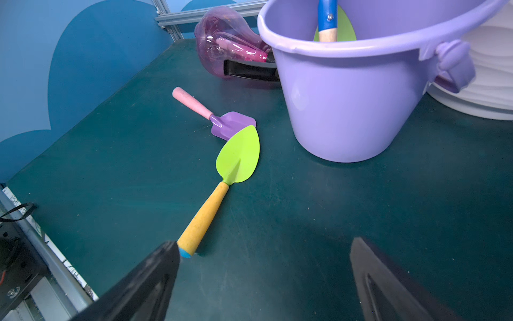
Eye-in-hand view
How far are the fingers' ends from the pink handle at x=180, y=94 in mm? Return JSON.
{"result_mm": 377}
what's the forward distance to the purple shovel at x=232, y=122 from the fingertips along the gripper's pointing direction
In mm, please. Return JSON.
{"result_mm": 303}
How far do I need to slide sideways to line up with the purple shovel at x=232, y=122 in mm? Return JSON. Count right as positive.
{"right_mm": -57}
The lime-green shovel at x=237, y=157 on the left side of the tool? Return JSON.
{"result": true}
Camera distance of the lime-green shovel at x=237, y=157 in mm? Return JSON.
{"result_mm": 320}
